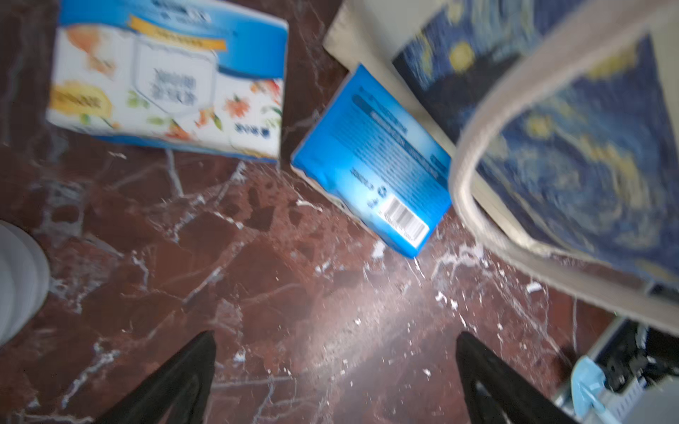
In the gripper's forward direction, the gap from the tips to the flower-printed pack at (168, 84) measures 10.4 centimeters.
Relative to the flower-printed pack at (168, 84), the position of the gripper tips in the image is lower.
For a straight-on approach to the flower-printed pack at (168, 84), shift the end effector 10.6 centimeters to the left and 8.7 centimeters up.
